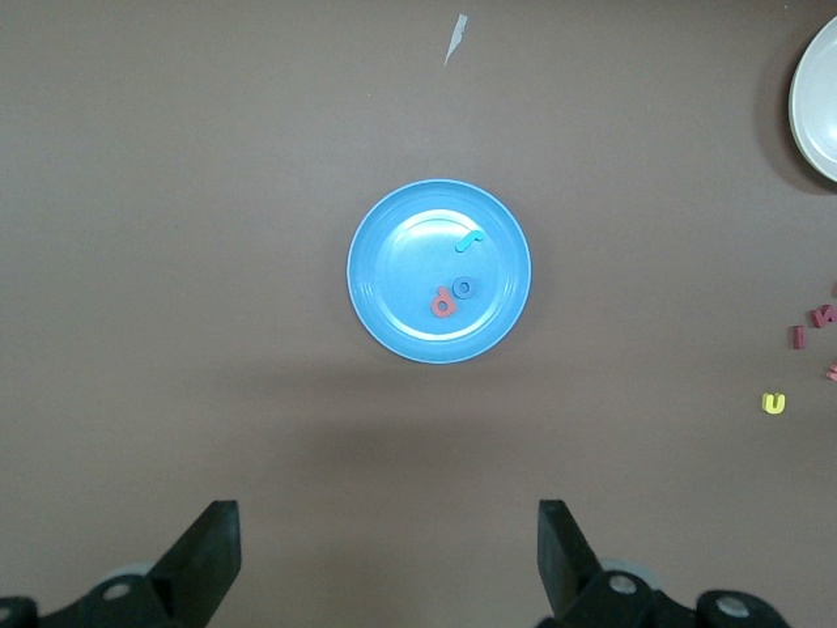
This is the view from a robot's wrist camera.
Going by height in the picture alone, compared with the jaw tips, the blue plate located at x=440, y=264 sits higher.
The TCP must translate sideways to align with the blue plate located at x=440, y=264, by 2.9 centimetres right.
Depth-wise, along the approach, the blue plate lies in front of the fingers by 40.8 centimetres.
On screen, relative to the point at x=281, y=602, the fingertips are higher.
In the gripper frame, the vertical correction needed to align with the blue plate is 8.7 centimetres up.
